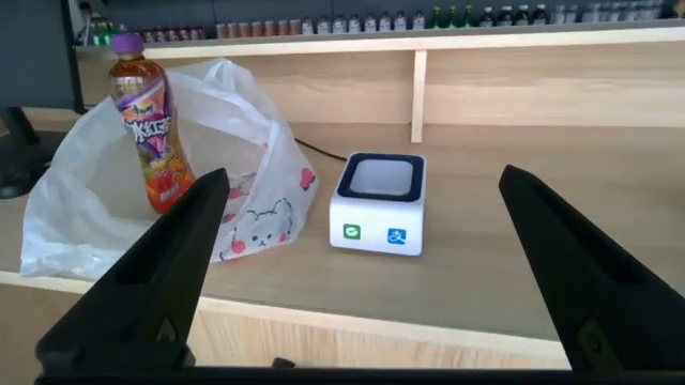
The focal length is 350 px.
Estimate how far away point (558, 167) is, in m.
0.521
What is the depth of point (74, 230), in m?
0.307
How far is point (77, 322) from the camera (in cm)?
6.3
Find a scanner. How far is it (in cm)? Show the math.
Location: (379, 203)
Edges: (330, 201), (424, 206)
Apparent size = √((424 - 330)² + (206 - 201)²) = 94 px
True size ≈ 9.4 cm
Depth = focal length × true size / apparent size = 350 × 9.4 / 94 = 35.0 cm
